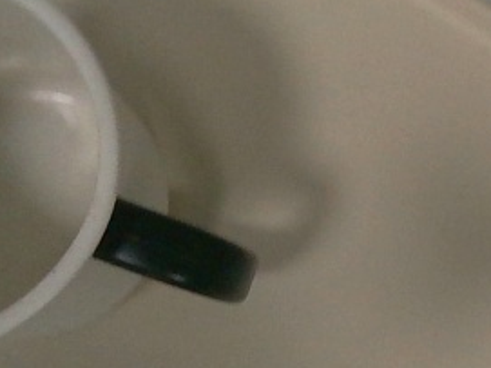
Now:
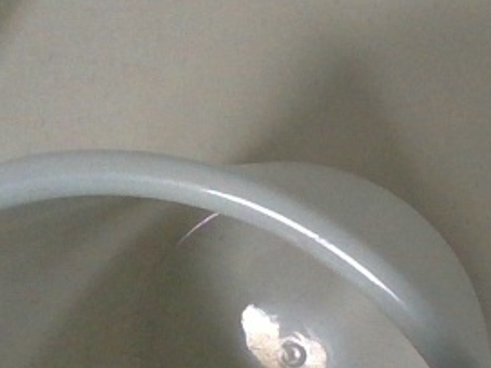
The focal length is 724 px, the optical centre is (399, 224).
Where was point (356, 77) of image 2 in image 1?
[170, 29]
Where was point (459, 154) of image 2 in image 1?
[242, 81]
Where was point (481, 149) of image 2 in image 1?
[257, 78]
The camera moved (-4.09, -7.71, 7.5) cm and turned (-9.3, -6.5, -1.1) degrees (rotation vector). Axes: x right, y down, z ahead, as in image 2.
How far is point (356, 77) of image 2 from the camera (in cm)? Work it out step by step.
In image 1: (170, 29)
Lens distortion: small
With the camera's turn undone = (170, 29) rotated by (9.3, 6.5, 1.1) degrees = (252, -100)
Parallax in y = -100 - 77 = -177 px
Pixels from centre = -100 - 224 = -324 px
Depth = (focal length * move down - pixels from centre * move ahead) / parallax = (724 * (-7.71) - (-324) * 7.5) / (-177) = (-5582.04 - (-2430)) / (-177) = -3152.04 / (-177) = 17.8 cm
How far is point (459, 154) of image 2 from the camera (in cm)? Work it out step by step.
In image 1: (242, 81)
Lens distortion: small
With the camera's turn undone = (242, 81) rotated by (9.3, 6.5, 1.1) degrees = (325, -45)
Parallax in y = -45 - 154 = -199 px
Pixels from centre = -45 - 224 = -269 px
Depth = (focal length * move down - pixels from centre * move ahead) / parallax = (724 * (-7.71) - (-269) * 7.5) / (-199) = (-5582.04 - (-2017.5)) / (-199) = -3564.54 / (-199) = 17.9 cm
